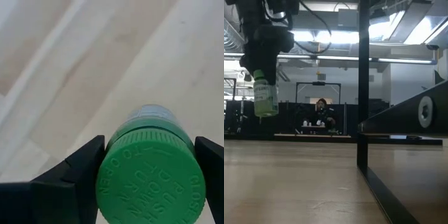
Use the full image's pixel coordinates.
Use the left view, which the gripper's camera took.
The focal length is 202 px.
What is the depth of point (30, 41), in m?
0.225
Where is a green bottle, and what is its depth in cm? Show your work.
Pixel: (150, 174)
Opposite edges: (101, 164), (198, 164)
Span in the image = 198 - 101 = 97 px
Physical span ≈ 3.8 cm
Distance = focal length · physical span / span in the image = 202 · 3.8 / 97 = 7.9 cm
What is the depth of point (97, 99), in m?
0.232
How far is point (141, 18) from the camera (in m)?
0.235
